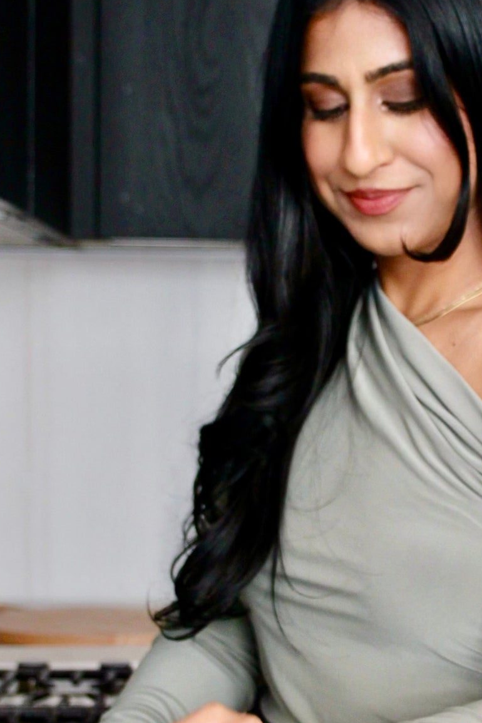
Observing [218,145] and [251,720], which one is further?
[218,145]

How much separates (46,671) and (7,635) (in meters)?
0.44

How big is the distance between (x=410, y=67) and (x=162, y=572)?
1.99m

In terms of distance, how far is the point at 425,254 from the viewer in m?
1.31

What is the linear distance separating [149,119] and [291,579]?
5.62 feet

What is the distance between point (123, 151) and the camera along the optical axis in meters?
2.89

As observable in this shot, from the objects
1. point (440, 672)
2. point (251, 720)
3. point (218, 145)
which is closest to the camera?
point (251, 720)

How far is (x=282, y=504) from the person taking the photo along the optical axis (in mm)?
1349

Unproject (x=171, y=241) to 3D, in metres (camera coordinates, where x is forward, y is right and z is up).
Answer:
(2.89, -0.13, 0.22)

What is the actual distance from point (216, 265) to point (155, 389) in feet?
0.90

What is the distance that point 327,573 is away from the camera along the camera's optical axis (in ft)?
4.19

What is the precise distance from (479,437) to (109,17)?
6.12ft

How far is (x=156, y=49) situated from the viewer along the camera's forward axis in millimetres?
2894

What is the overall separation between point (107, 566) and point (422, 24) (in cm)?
203

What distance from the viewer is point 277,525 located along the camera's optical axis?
1.35 meters

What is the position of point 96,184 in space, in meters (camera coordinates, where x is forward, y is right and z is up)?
(2.87, -0.26, 0.32)

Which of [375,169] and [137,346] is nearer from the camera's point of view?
[375,169]

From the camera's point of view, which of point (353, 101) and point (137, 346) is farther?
point (137, 346)

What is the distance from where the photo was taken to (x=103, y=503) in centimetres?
310

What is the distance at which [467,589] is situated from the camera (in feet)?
3.98

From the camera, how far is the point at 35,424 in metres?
3.10

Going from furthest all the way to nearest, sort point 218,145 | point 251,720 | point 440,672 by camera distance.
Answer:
point 218,145 > point 440,672 > point 251,720

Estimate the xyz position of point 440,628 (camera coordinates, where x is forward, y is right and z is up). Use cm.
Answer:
(122, 16, -21)
